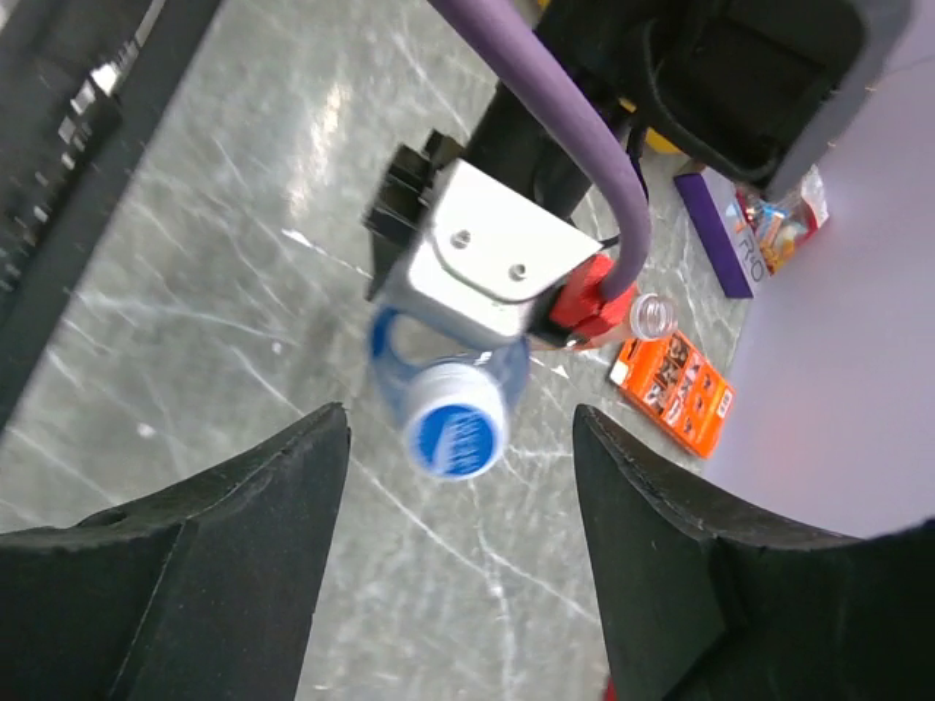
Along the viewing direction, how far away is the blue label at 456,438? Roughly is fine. 17 centimeters
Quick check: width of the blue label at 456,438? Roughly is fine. 2 centimeters
